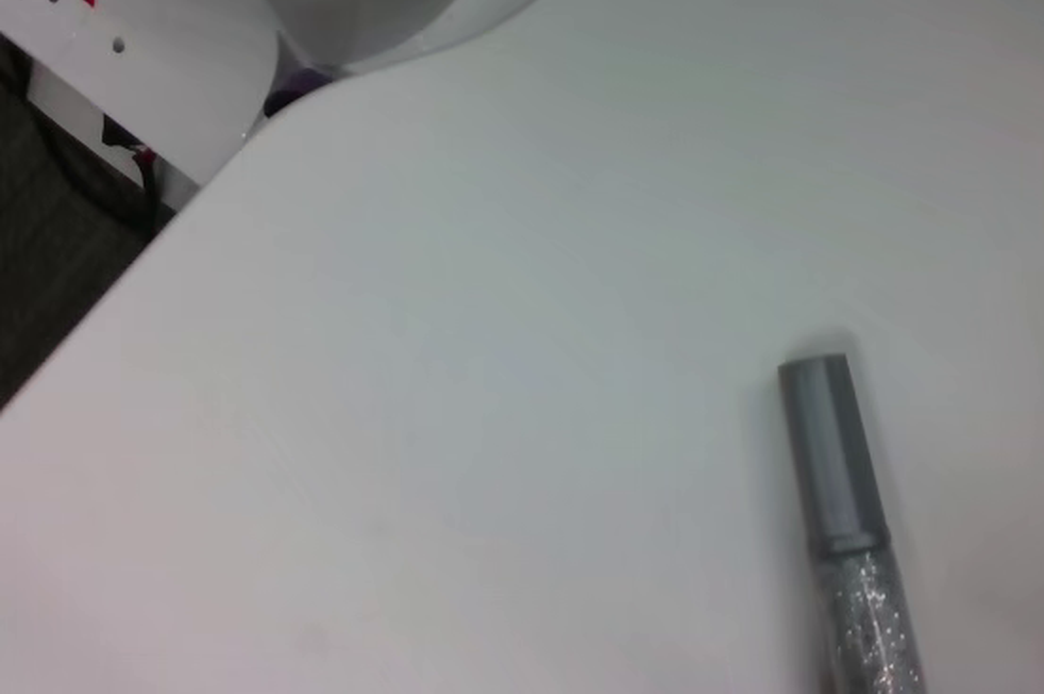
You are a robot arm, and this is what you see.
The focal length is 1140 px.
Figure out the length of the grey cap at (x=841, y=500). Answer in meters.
Around 0.033 meters, longest side.
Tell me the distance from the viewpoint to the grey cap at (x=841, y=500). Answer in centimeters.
Approximately 19.4 centimeters.
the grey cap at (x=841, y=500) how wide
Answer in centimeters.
roughly 1.3 centimeters
